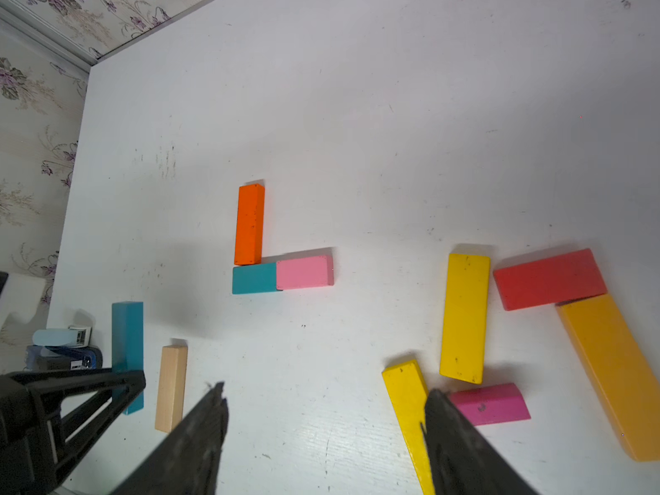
depth reading for the long yellow block at (468, 269): 22.4 centimeters
side shift to align with the orange block at (250, 194): Left 8.4 centimeters
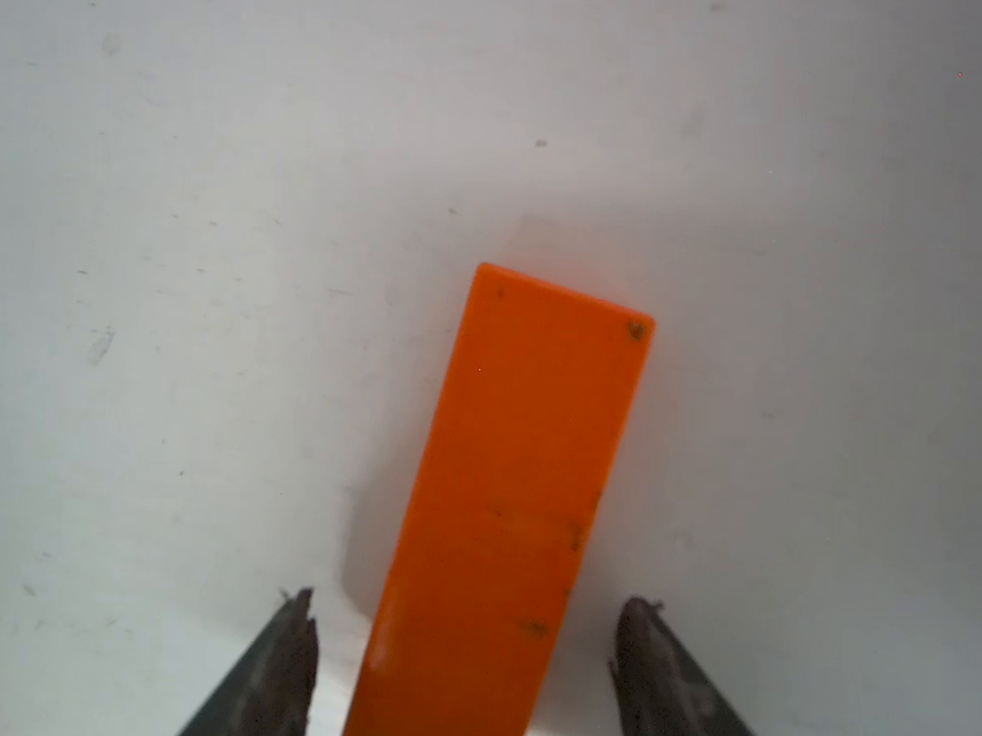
depth reading for the orange block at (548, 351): 8.1 centimeters
side shift to align with the orange block: Right 1.0 centimeters
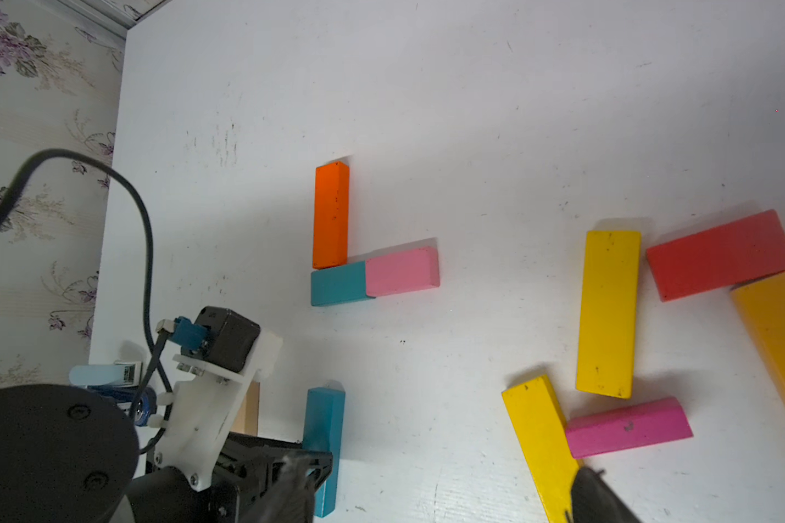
depth reading for the teal block at (325, 400): 29.9 centimeters
side shift to align with the orange block at (332, 174): Left 9.4 centimeters
